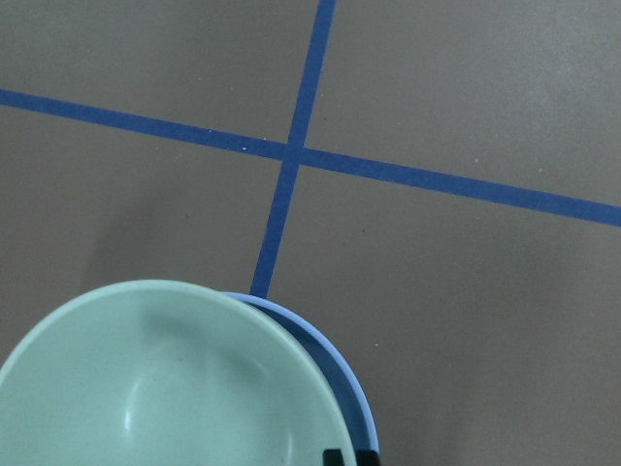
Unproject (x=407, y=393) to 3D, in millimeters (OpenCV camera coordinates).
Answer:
(50, 84, 232)

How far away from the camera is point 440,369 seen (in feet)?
0.758

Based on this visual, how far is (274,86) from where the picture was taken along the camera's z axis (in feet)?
0.858

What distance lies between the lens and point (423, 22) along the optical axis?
9.99 inches

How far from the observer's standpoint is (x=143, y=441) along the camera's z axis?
199 mm

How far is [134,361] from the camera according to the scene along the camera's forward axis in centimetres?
19.9

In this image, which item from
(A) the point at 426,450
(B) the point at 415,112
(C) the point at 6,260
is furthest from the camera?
(C) the point at 6,260

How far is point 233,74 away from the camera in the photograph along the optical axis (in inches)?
10.48

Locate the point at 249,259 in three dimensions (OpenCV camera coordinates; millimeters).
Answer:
(-34, 16, 251)

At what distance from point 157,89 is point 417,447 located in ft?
0.817

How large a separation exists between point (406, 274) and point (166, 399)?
0.435 feet

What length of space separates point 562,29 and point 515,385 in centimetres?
19.2

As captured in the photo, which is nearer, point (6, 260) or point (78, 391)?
point (78, 391)

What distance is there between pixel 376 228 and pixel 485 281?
62 mm

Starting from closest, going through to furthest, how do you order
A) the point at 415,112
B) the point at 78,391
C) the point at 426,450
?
the point at 78,391 → the point at 426,450 → the point at 415,112

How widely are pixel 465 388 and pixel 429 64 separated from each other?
0.176 m

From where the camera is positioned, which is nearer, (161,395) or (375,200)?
(161,395)

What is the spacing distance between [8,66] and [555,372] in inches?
14.61

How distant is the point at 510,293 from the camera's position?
0.231 metres

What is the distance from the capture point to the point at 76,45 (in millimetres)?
284

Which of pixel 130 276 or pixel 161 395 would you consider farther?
pixel 130 276

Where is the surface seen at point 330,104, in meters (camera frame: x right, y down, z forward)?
(0.011, -0.073, 0.256)

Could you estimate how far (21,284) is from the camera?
0.882 feet
